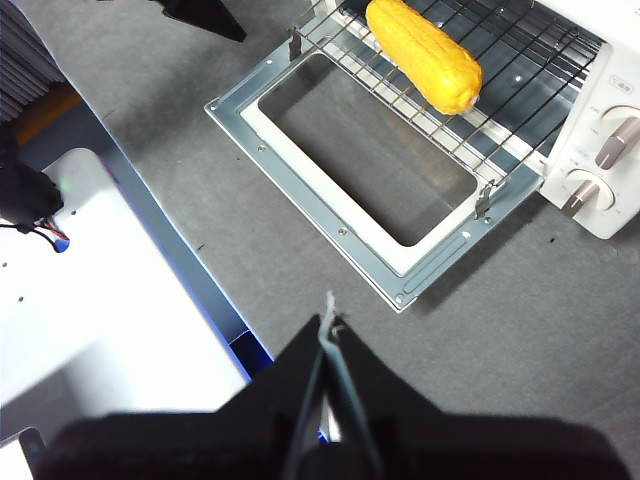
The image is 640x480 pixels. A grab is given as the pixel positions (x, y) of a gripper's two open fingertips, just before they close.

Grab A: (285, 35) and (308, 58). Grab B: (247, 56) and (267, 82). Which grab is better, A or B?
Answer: A

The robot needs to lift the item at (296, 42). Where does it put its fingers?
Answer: [[285, 38], [304, 58]]

